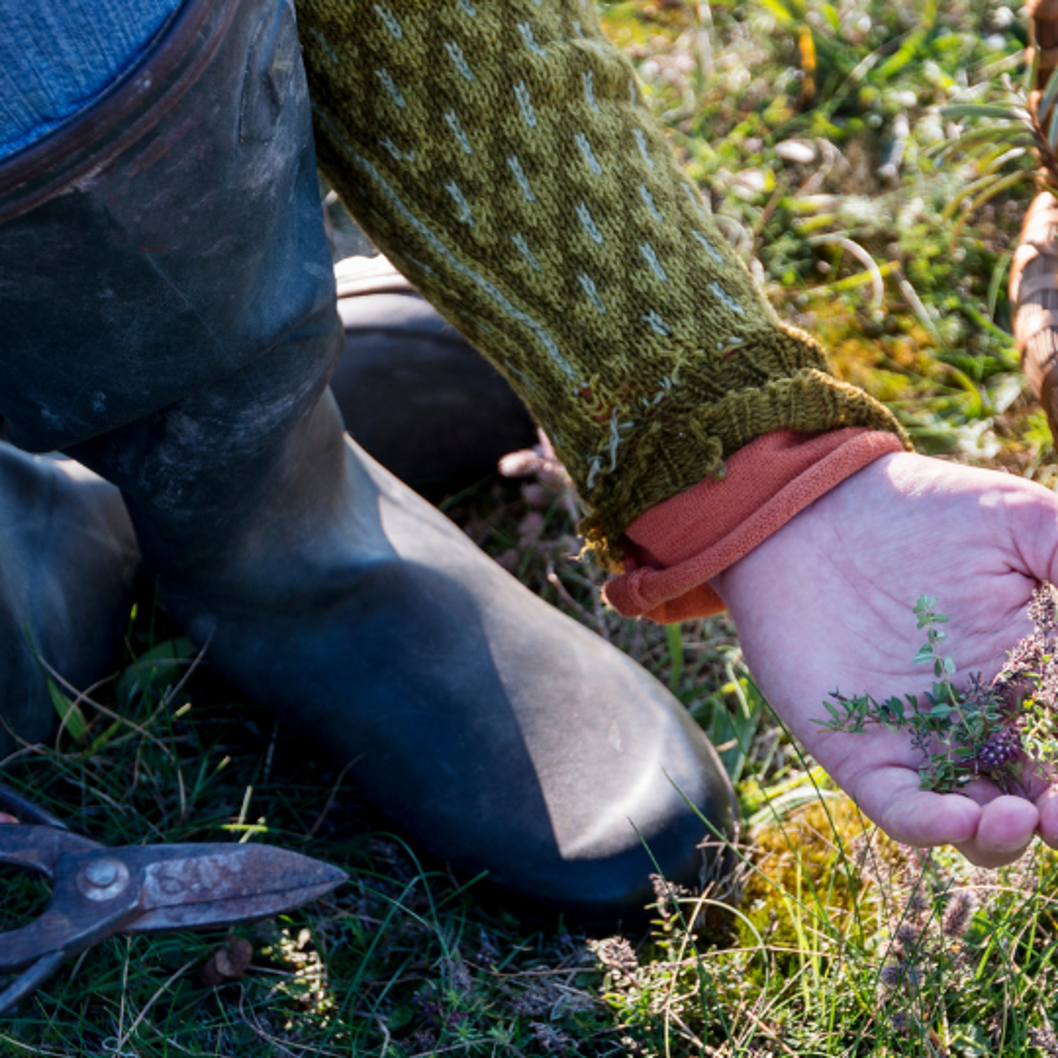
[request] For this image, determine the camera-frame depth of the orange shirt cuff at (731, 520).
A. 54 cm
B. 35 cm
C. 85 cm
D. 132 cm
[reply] A
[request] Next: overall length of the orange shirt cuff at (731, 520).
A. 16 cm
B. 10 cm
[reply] B
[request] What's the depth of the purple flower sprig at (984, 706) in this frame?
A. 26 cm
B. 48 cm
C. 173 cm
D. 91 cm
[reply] B
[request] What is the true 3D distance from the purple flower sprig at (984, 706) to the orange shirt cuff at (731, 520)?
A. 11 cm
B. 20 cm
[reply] A
